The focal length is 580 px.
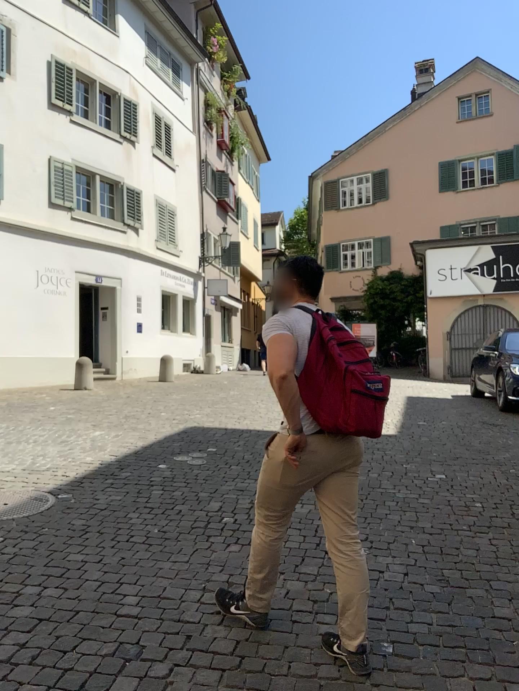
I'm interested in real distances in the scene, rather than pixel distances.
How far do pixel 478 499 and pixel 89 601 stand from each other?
3.01 metres

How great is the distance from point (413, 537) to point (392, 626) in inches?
45.0

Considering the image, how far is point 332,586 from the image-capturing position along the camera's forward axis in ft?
10.3

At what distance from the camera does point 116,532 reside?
3.85m

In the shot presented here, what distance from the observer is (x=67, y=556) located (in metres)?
3.48

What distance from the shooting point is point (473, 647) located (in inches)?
98.5

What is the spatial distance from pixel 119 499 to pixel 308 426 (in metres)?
2.68

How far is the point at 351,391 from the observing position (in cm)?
229

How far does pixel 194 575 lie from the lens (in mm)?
3223

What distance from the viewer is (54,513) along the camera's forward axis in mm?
4207

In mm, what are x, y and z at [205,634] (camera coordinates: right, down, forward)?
(-250, 1322, 2617)

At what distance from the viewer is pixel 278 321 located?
7.93 feet

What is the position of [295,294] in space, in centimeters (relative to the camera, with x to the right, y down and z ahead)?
(15, -21, 247)

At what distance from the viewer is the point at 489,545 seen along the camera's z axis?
3.61 m

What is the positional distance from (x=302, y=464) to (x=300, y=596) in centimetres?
100

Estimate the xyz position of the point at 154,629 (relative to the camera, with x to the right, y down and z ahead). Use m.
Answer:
(-0.49, 1.32, 2.67)
